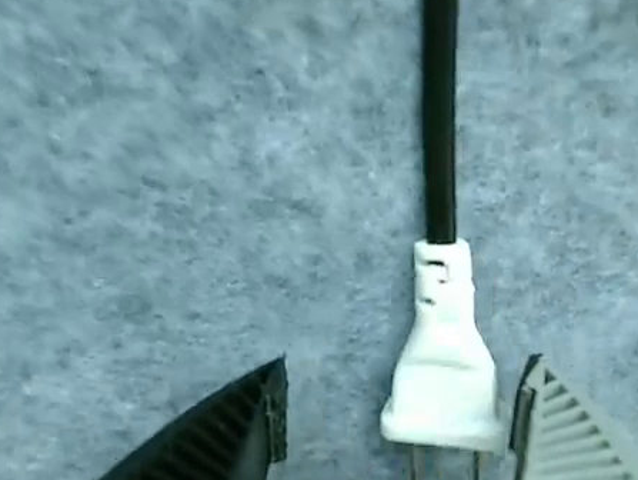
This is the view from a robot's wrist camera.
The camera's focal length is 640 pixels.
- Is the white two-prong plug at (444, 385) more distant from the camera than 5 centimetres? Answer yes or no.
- Yes.
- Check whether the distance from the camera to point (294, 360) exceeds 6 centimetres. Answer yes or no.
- Yes.
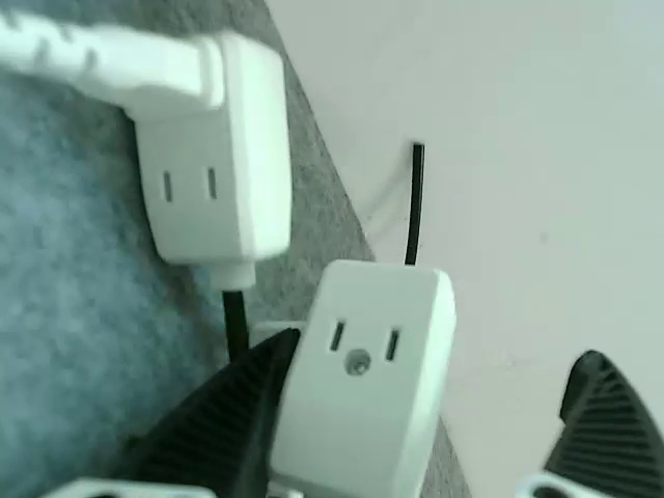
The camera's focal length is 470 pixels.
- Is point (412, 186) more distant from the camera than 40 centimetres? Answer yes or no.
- No.
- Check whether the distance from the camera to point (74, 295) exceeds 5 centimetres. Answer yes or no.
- Yes.
